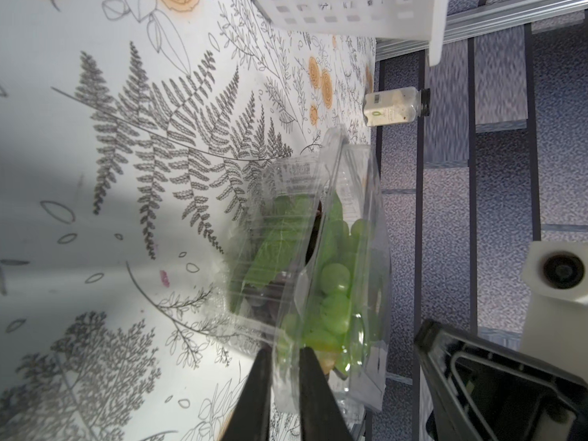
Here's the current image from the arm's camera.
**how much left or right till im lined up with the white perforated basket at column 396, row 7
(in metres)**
Should be 0.057 m to the right.

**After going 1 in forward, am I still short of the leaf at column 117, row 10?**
Yes.

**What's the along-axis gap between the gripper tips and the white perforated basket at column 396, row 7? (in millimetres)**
Roughly 98 mm ahead of the tips.

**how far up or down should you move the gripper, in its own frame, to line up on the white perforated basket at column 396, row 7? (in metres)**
The gripper's vertical error to the white perforated basket at column 396, row 7, expressed in its own frame, is 0.113 m up.

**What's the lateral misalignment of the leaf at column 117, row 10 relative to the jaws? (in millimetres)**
For the leaf at column 117, row 10: 59 mm to the left.

